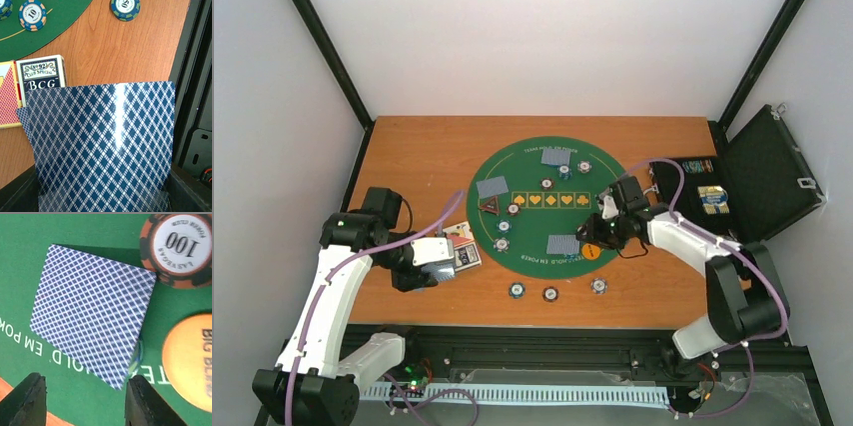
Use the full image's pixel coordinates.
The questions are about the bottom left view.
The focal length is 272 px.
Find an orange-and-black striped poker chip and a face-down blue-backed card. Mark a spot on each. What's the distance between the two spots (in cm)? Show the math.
Orange-and-black striped poker chip: pixel (190, 242), depth ≈ 11.7 cm
Face-down blue-backed card: pixel (92, 312), depth ≈ 15.0 cm
Gap across the image ≈ 5.3 cm
Depth gap = 15.0 - 11.7 = 3.3 cm
Straight-line distance = sqrt(gap across the image^2 + depth gap^2) = sqrt(5.3^2 + 3.3^2) = 6.2 cm
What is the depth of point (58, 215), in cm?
17.6
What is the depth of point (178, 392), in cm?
13.9
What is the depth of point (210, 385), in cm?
12.9
